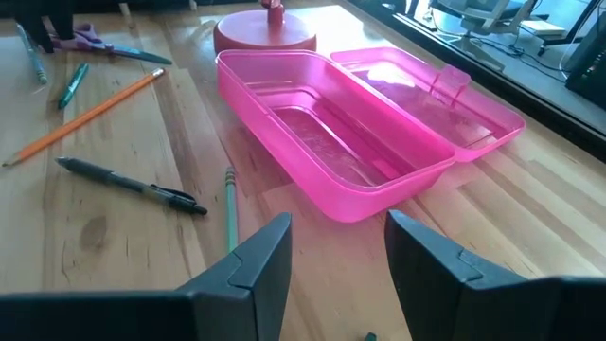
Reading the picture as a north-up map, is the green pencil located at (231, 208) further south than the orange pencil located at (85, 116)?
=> Yes
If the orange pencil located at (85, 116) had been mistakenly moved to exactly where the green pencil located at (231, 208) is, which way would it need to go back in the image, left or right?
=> Left
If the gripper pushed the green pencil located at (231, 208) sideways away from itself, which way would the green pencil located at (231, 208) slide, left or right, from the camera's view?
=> Left
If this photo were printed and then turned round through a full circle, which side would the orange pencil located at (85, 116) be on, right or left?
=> Left
